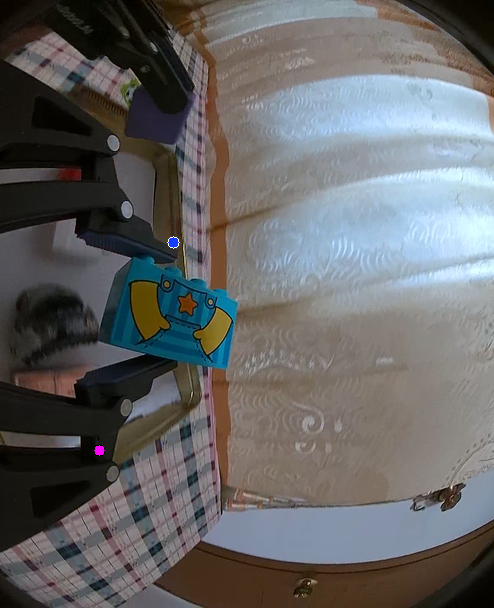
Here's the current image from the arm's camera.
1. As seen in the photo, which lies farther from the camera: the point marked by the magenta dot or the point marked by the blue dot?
the point marked by the blue dot
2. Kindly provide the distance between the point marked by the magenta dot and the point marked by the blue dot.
8.5 in
